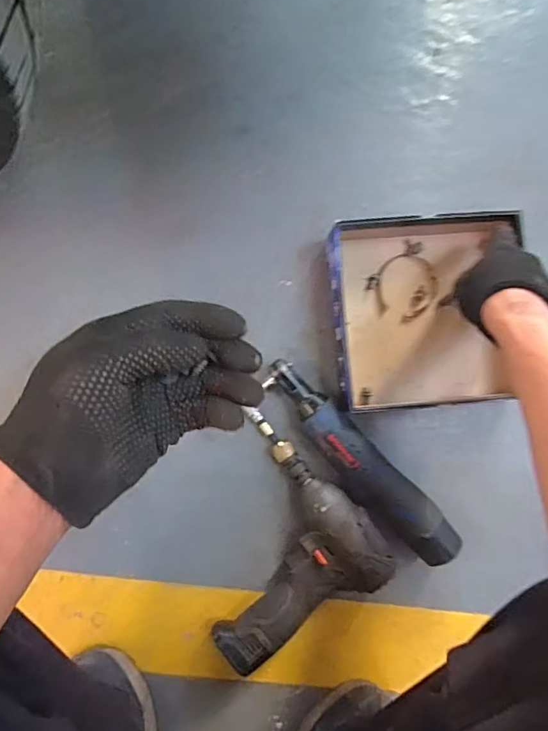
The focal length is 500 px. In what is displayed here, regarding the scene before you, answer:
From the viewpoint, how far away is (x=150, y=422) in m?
0.284

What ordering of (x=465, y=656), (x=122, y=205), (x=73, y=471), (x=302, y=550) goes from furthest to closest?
(x=122, y=205) > (x=302, y=550) > (x=465, y=656) > (x=73, y=471)

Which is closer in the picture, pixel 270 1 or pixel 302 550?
pixel 302 550

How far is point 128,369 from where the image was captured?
0.250 metres

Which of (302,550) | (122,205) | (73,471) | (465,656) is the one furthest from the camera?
(122,205)

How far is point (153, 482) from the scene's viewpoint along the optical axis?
1.818 ft

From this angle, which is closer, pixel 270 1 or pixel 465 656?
pixel 465 656

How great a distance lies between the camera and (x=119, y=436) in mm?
260

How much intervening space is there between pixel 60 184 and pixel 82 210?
0.127ft

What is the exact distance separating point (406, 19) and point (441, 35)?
0.151ft

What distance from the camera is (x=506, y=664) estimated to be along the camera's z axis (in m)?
0.284

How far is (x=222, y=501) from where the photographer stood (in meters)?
0.564

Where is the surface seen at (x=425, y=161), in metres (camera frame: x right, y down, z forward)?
(0.184, -0.246, 0.610)

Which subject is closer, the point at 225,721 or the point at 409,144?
the point at 225,721

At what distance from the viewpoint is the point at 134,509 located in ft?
1.802

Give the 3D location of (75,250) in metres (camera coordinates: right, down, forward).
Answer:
(-0.228, -0.131, 0.574)

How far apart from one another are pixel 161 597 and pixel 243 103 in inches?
22.53

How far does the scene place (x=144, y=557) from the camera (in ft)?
1.814

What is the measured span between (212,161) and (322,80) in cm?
16.3

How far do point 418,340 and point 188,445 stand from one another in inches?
11.34

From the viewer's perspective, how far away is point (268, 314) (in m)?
0.579

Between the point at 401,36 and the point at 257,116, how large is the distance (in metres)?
0.202

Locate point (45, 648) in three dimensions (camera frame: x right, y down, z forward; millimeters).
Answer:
(-201, 250, 434)
